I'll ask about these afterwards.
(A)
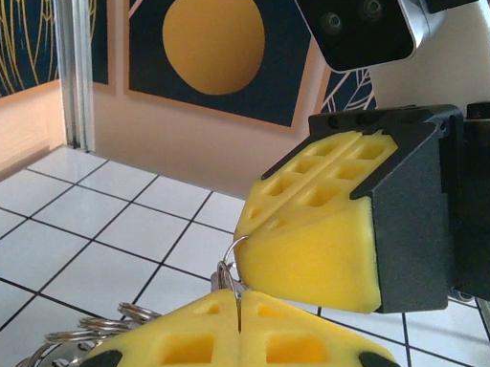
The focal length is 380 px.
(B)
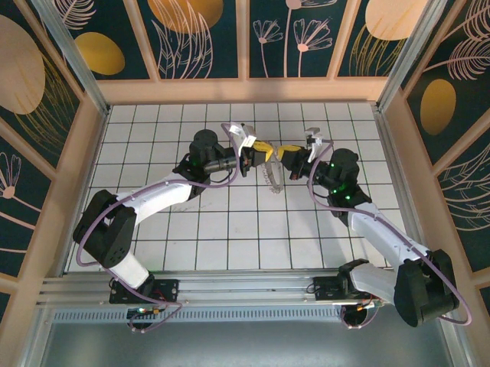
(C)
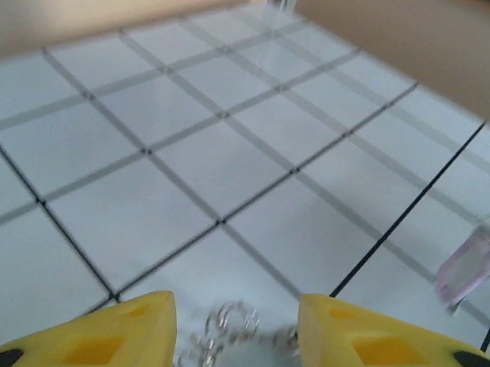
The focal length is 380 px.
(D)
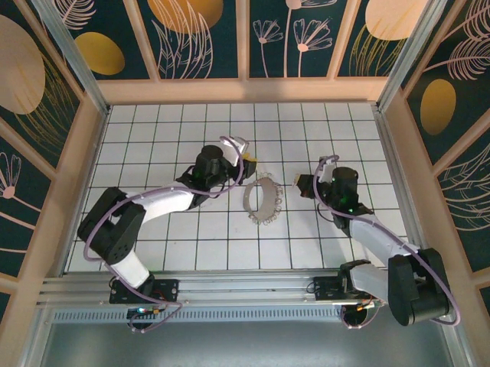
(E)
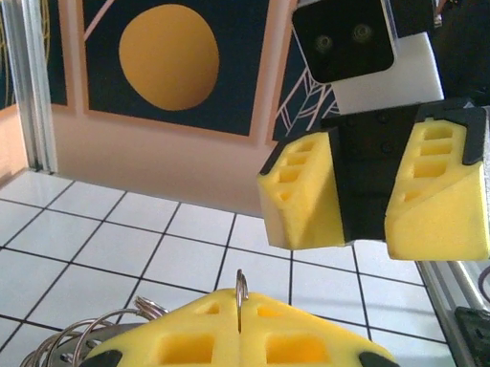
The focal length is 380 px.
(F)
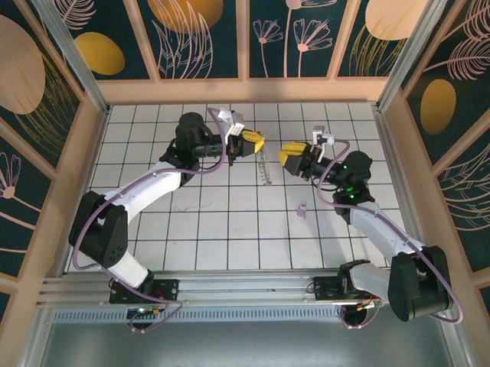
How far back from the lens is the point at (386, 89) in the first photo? 0.163 meters
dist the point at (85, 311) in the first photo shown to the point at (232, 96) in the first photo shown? 0.409 meters
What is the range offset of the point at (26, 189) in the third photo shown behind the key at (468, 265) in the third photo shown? 0.091 meters
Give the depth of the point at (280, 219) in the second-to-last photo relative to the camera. 0.144 meters
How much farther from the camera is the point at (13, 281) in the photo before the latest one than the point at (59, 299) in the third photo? 0.224 meters
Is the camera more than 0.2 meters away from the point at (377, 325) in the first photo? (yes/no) yes
